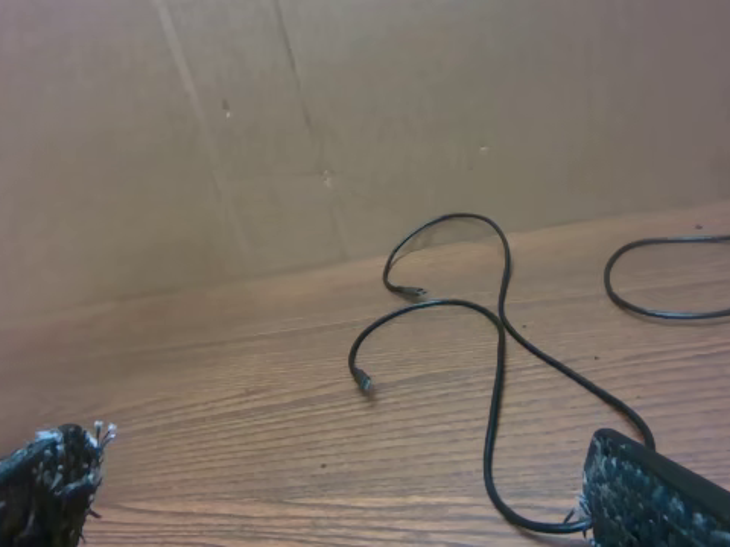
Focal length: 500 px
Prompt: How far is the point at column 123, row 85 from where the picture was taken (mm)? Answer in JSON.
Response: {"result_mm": 607}

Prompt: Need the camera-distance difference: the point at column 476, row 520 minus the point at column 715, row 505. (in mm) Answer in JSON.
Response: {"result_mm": 217}

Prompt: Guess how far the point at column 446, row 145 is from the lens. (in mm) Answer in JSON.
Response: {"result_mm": 579}

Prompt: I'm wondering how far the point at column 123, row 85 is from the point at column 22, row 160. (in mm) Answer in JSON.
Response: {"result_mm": 210}

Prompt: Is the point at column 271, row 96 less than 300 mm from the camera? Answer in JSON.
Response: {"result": false}

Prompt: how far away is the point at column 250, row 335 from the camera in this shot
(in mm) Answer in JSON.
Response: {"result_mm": 545}

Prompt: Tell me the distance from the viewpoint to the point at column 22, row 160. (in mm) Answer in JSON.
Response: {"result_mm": 677}

